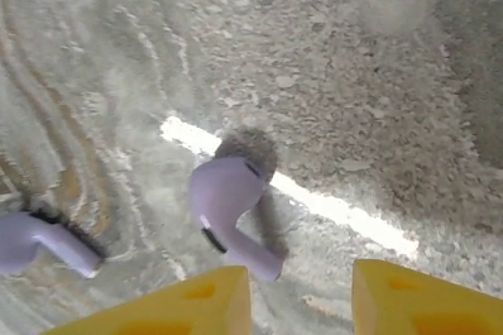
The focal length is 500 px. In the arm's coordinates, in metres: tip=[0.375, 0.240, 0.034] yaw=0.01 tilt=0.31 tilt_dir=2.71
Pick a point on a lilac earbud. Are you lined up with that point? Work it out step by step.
Lilac earbud: pixel (5, 245)
Spot straight below the gripper: (324, 227)
Offset right in the picture ≈ -0.082 m
Offset up in the picture ≈ -0.012 m
Picture right, in the arm's axes = (cos(yaw), sin(yaw)) = (cos(0.01), sin(0.01)) = (1.000, 0.010)
Picture up, in the arm's axes = (-sin(yaw), cos(yaw)) = (-0.010, 1.000)
Move = offset right * picture right + offset up * picture up = -0.082 * (1.000, 0.010) + (-0.012) * (-0.010, 1.000) = (-0.082, -0.013) m
Target = tip + move = (0.375, 0.240) + (-0.082, -0.013) = (0.293, 0.227) m
Distance to move = sqrt((-0.082)^2 + (-0.013)^2) = 0.083 m
Lined up (within 0.02 m)? 0.083 >= 0.02, so no
